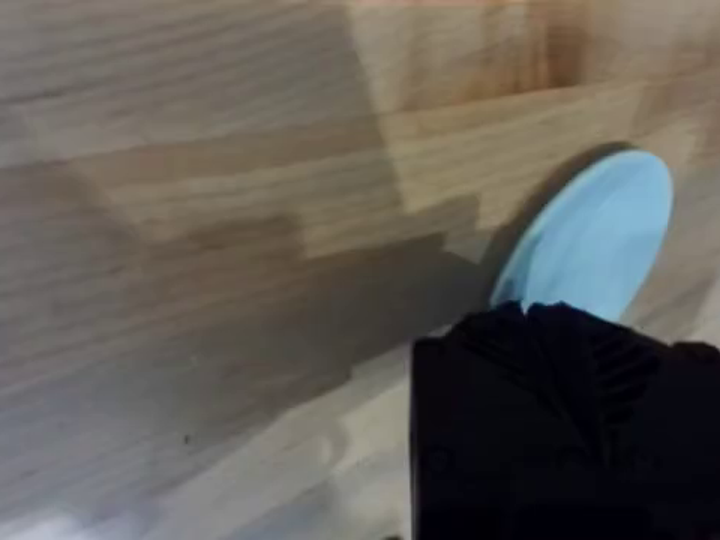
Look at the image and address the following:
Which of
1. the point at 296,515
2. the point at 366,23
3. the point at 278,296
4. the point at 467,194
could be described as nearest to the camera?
the point at 366,23

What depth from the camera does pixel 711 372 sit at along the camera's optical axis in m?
0.145

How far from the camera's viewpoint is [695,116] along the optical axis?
9.13 inches

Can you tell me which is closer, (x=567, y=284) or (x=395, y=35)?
(x=395, y=35)

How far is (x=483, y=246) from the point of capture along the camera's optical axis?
19.1cm

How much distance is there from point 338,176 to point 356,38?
0.033m

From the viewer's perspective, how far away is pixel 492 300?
0.197 metres

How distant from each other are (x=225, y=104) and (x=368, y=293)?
74mm

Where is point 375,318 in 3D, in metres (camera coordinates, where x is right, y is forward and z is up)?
(0.005, 0.177, -0.016)

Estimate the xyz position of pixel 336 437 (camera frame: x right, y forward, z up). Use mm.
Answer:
(-8, 197, -60)

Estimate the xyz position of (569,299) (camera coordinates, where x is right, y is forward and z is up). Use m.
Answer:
(0.089, 0.227, -0.012)

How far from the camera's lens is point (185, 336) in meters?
0.139

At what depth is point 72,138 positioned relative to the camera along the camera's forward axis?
0.105 meters

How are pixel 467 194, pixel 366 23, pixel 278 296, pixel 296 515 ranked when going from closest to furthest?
pixel 366 23
pixel 278 296
pixel 467 194
pixel 296 515

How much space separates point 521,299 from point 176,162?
14.7cm

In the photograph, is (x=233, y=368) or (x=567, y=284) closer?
(x=233, y=368)

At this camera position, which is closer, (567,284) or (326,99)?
(326,99)

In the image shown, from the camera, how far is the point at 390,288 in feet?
0.572

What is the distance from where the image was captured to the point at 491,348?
164mm

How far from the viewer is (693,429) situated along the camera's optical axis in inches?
5.00

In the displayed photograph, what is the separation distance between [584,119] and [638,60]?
0.030 metres

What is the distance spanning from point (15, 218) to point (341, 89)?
0.236ft
